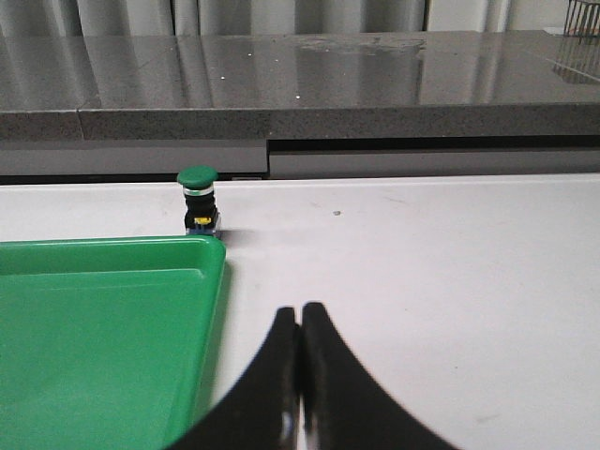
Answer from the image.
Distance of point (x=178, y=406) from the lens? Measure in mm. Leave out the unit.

271

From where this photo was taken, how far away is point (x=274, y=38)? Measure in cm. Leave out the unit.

99.1

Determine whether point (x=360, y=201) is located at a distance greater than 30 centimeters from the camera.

yes

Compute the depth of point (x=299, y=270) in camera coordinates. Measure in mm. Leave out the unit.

428

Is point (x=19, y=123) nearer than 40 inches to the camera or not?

yes

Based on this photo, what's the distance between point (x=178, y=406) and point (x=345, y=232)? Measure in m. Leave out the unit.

0.262

